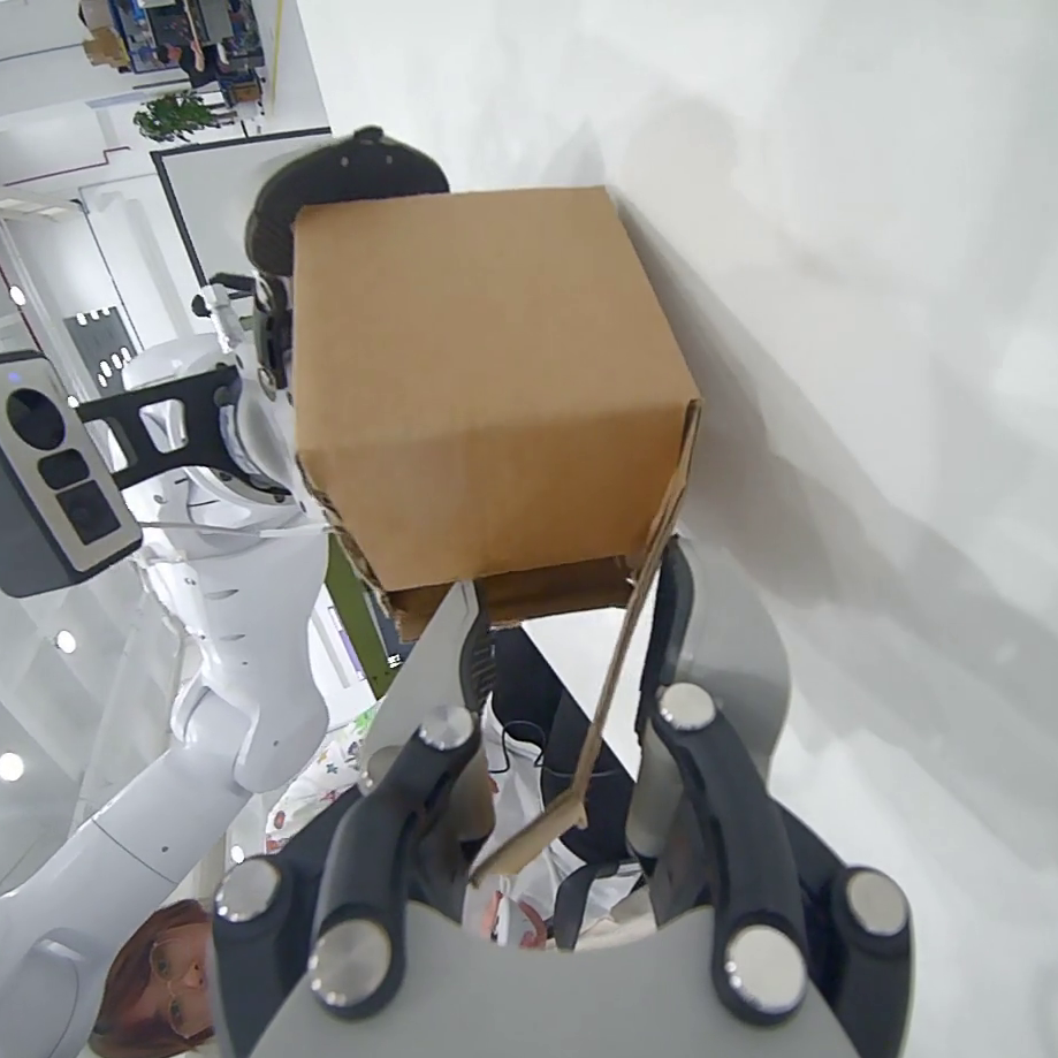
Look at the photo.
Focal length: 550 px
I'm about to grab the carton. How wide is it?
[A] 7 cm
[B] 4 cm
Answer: A
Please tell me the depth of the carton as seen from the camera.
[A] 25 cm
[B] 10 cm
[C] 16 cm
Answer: B
